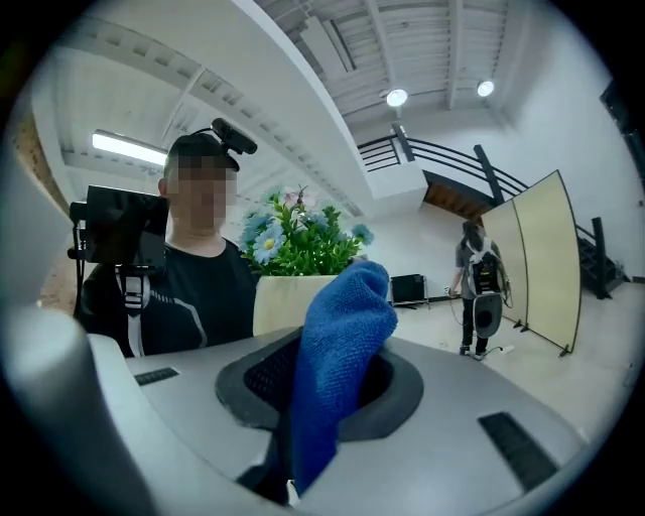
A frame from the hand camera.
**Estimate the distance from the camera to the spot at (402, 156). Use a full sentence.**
From the lens, the spot at (402, 156) is about 2.74 m away.

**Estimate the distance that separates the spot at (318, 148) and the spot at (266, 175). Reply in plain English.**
Straight-line distance, the spot at (318, 148) to the spot at (266, 175): 1.25 m.

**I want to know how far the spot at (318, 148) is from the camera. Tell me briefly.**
The spot at (318, 148) is at a depth of 1.39 m.

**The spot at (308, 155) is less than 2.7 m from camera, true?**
yes

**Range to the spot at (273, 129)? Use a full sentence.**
Looking through the camera, the spot at (273, 129) is about 1.41 m away.

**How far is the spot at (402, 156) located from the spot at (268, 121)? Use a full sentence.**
The spot at (402, 156) and the spot at (268, 121) are 2.82 m apart.

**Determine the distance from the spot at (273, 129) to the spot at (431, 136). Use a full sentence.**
The distance of the spot at (273, 129) from the spot at (431, 136) is about 4.67 m.

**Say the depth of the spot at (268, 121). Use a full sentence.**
The camera is separated from the spot at (268, 121) by 1.28 m.

